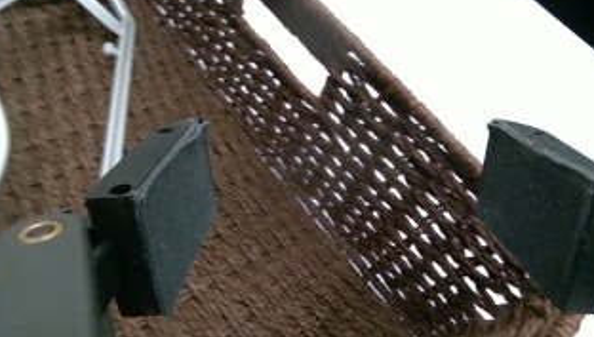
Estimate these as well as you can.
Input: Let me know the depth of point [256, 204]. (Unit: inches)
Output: about 10.4 inches
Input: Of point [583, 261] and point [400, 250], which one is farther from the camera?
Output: point [400, 250]
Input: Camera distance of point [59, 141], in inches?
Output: about 10.0 inches
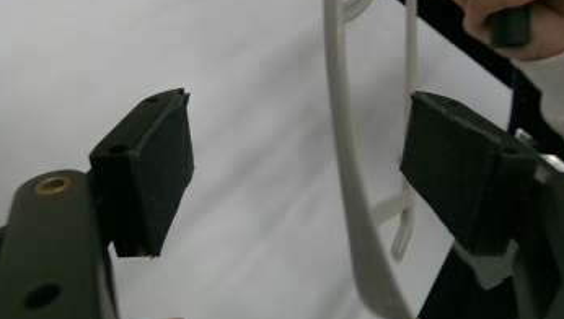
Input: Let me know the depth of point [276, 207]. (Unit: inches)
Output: about 11.1 inches
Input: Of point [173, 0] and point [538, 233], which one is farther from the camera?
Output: point [173, 0]
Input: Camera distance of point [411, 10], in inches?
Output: about 19.2 inches
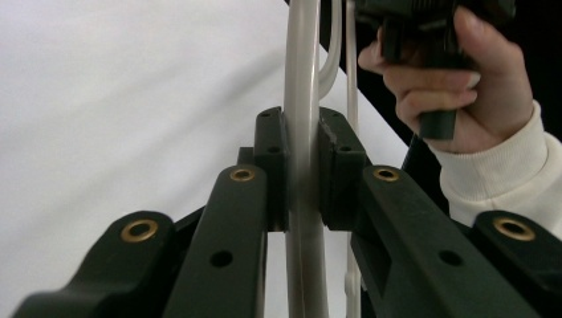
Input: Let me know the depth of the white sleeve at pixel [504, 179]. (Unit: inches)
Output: about 10.0 inches
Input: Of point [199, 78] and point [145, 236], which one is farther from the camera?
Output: point [199, 78]
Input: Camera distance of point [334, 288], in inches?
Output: about 10.7 inches
